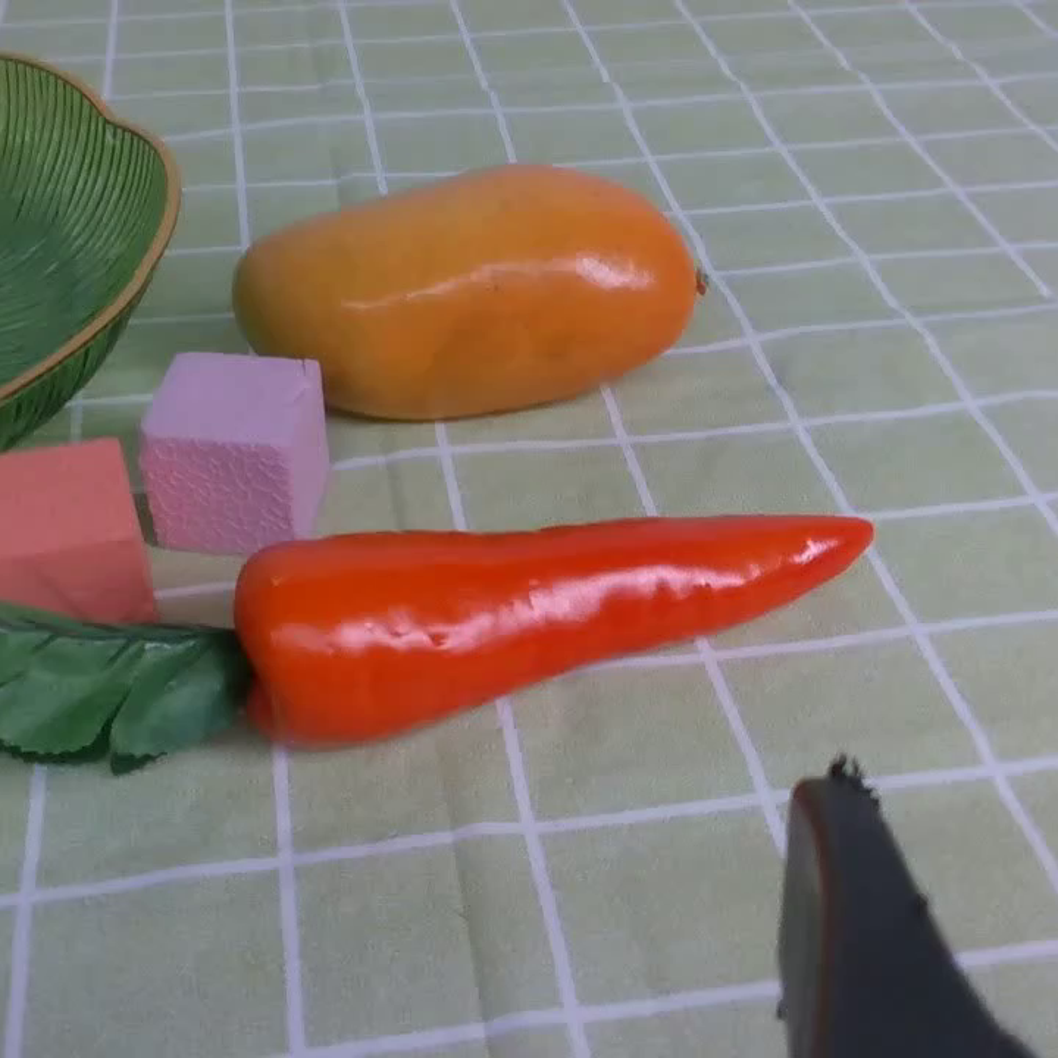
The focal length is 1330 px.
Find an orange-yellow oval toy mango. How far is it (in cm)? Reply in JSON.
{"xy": [463, 288], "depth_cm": 33.7}
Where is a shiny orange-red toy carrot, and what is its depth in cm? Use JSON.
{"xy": [523, 617], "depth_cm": 27.6}
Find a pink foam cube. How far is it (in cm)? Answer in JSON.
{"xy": [46, 531], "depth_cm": 28.2}
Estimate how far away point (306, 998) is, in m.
0.240
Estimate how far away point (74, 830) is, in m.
0.267
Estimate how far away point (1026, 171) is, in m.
0.472
